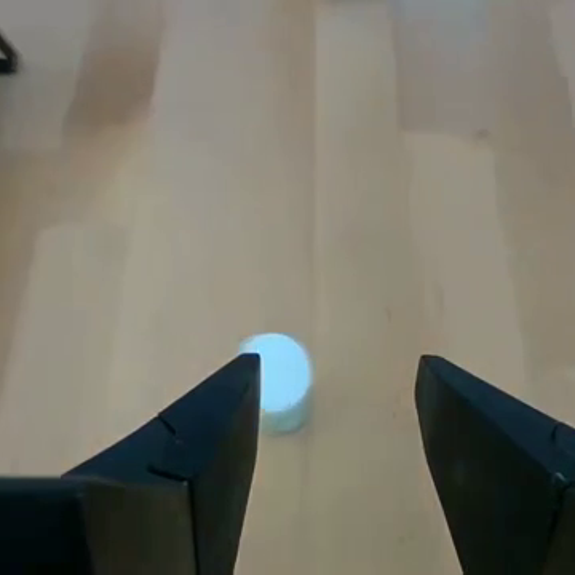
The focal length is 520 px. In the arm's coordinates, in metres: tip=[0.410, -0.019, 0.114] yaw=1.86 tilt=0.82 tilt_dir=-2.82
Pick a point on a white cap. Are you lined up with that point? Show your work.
White cap: at (285, 377)
Going straight down, the gripper lands at: (331, 466)
Gap right in the image ≈ -0.016 m
Gap up in the image ≈ 0.018 m
Image right, in the arm's axes = (cos(yaw), sin(yaw)) = (cos(1.86), sin(1.86)) = (-0.285, 0.958)
Image up, in the arm's axes = (-sin(yaw), cos(yaw)) = (-0.958, -0.285)
Move = gap right · image right + gap up · image up = -0.016 · (-0.285, 0.958) + 0.018 · (-0.958, -0.285) = (-0.013, -0.020) m
New position = tip + move = (0.410, -0.019) + (-0.013, -0.020) = (0.397, -0.039) m
Length of the move = √((-0.013)² + (-0.020)²) = 0.024 m
Lined up (within 0.02 m)? 0.024 ≥ 0.02, so no
